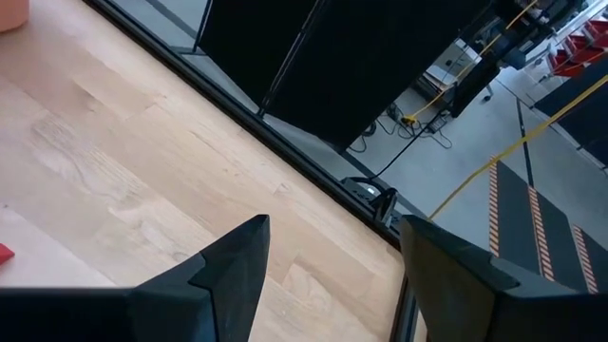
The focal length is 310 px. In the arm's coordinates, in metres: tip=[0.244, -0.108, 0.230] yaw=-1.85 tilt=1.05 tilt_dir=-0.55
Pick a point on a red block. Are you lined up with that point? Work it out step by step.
Red block: at (7, 255)
Going straight down, the gripper lands at: (208, 331)
Gap right in the image ≈ -0.171 m
Gap up in the image ≈ 0.042 m
Image right, in the arm's axes = (cos(yaw), sin(yaw)) = (cos(-1.85), sin(-1.85)) = (-0.276, -0.961)
Image up, in the arm's axes = (-sin(yaw), cos(yaw)) = (0.961, -0.276)
Move = gap right × image right + gap up × image up = -0.171 × (-0.276, -0.961) + 0.042 × (0.961, -0.276) = (0.088, 0.153) m
Target = tip + move = (0.244, -0.108) + (0.088, 0.153) = (0.332, 0.045) m
Length of the move = √(0.088² + 0.153²) = 0.177 m
Lined up (within 0.02 m)? 0.177 ≥ 0.02, so no
